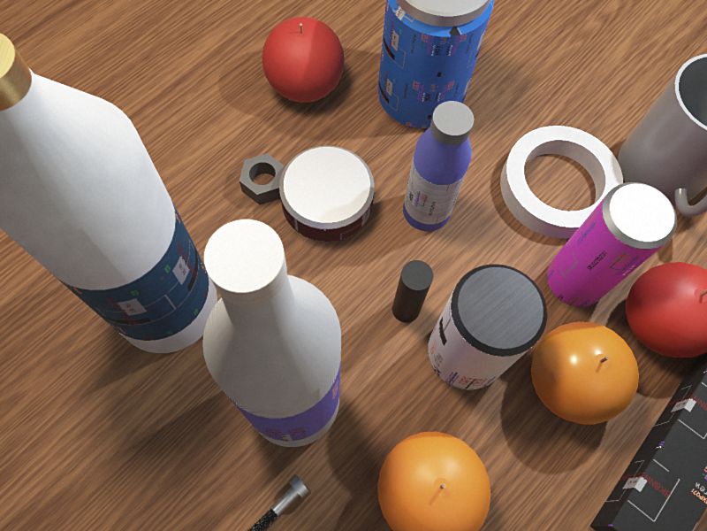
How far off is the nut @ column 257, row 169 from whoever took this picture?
23.1 inches
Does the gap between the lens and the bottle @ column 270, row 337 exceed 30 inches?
no
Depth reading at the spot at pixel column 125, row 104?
24.5 inches
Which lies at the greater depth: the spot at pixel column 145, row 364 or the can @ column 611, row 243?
the spot at pixel column 145, row 364
